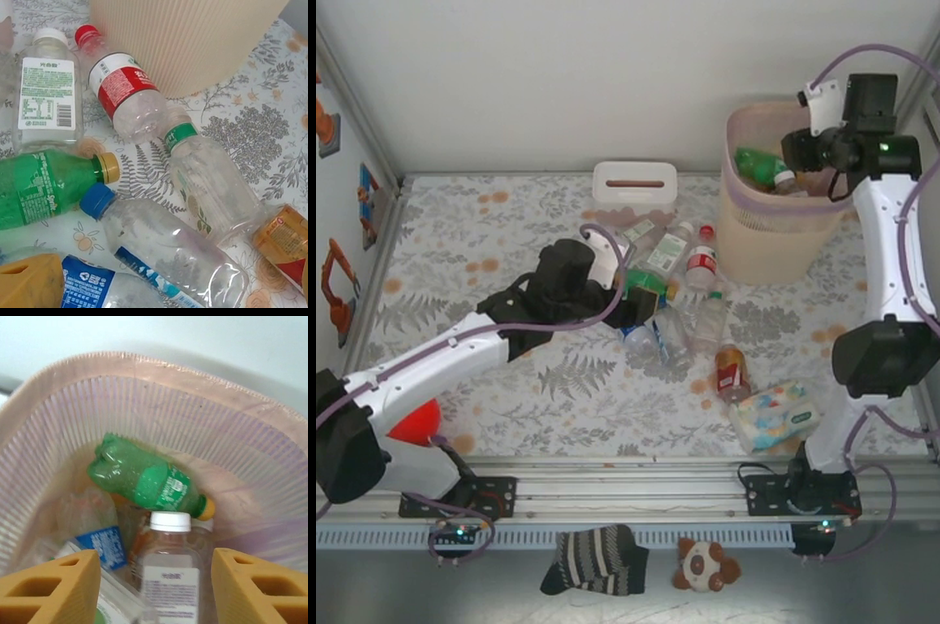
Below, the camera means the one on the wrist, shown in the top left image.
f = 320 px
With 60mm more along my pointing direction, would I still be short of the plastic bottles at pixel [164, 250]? Yes.
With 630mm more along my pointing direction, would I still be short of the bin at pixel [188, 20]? No.
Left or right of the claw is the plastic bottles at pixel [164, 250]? left
